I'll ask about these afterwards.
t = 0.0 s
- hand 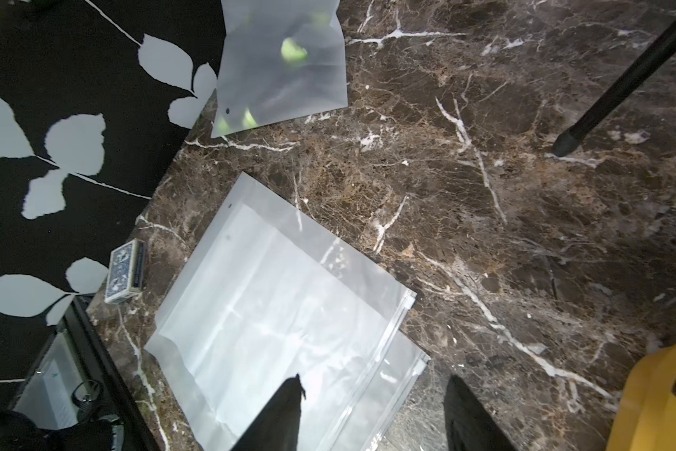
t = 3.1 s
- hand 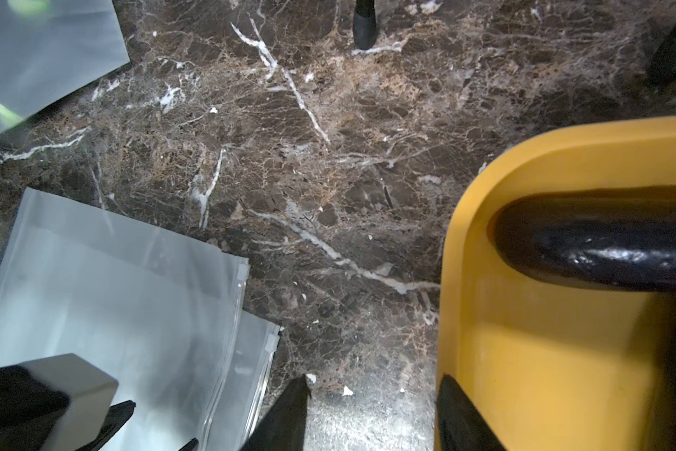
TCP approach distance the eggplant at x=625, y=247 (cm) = 3.9
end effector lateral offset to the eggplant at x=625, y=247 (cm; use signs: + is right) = +11.1
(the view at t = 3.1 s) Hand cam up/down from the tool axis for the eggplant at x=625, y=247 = up
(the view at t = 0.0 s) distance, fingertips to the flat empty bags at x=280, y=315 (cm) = 24.9
